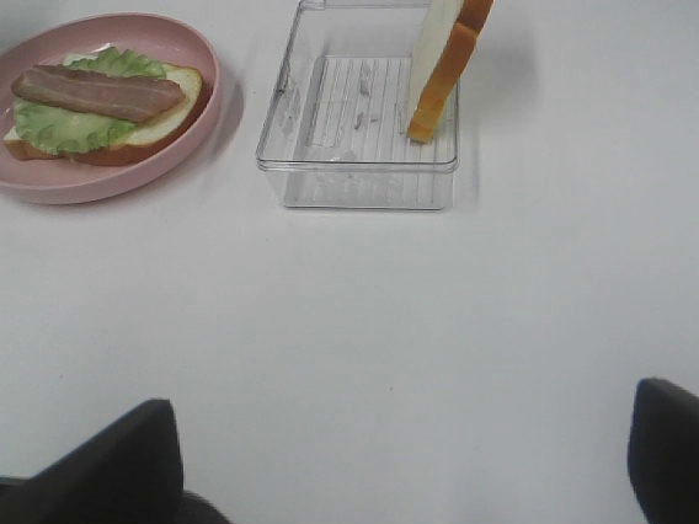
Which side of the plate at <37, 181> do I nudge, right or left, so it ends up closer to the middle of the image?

Left.

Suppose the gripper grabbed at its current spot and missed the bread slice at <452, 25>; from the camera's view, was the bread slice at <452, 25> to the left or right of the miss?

Right.

